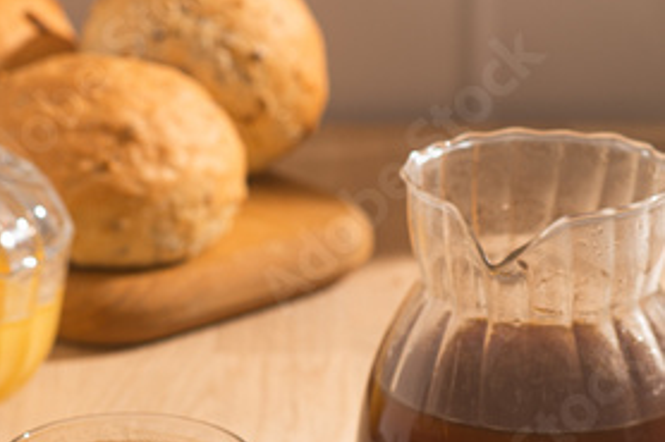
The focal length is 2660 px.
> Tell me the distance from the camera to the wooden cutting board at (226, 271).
Roughly 4.0 feet.
